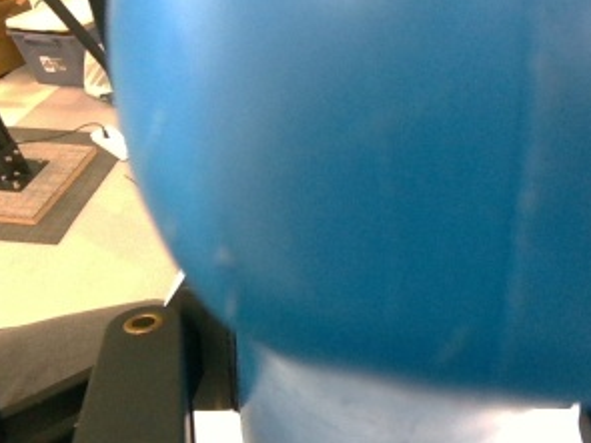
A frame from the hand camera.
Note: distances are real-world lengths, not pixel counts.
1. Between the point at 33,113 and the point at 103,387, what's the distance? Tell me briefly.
Around 238.8 cm, point to point.
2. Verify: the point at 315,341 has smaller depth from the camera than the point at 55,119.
Yes.
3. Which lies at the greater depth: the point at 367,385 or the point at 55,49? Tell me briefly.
The point at 55,49, I'd say.
